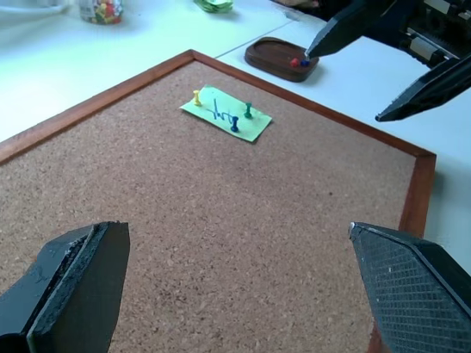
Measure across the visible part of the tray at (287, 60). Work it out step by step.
True span ≈ 8.7 cm
Edges: (249, 46), (313, 71)
Apparent span = sqrt((313 - 249)^2 + (71 - 46)^2) = 69 px
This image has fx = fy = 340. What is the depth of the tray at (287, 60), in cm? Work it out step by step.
Depth = focal length * true span / apparent span = 340 * 8.7 / 69 = 42.9 cm
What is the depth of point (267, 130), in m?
0.323
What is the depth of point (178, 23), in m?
0.470
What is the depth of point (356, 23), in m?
0.272
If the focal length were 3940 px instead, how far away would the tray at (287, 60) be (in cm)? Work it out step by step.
Depth = focal length * true span / apparent span = 3940 * 8.7 / 69 = 496.8 cm
